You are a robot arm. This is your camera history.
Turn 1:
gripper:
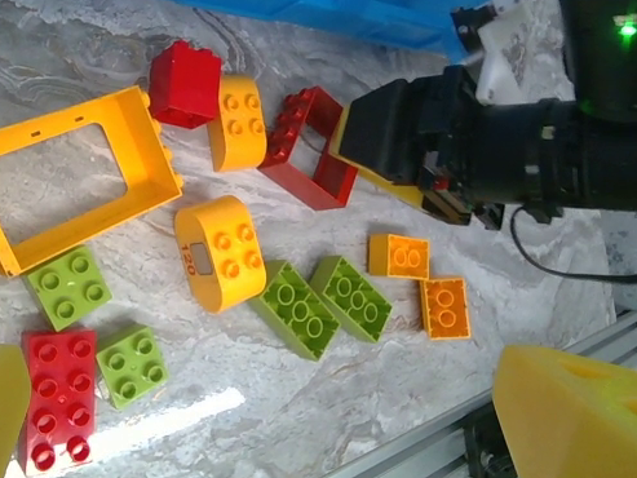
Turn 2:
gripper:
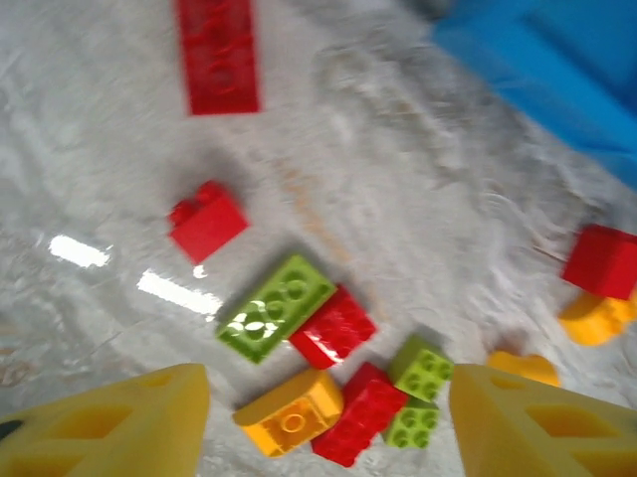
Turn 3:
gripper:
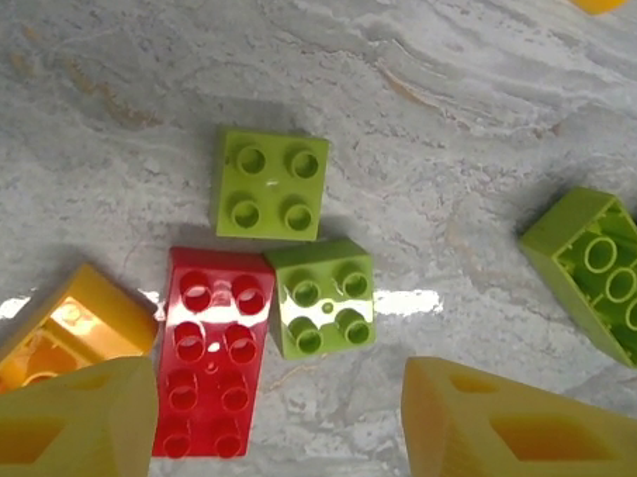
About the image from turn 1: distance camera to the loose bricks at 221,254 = 28.0 cm.
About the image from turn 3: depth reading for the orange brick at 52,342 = 15.5 cm.
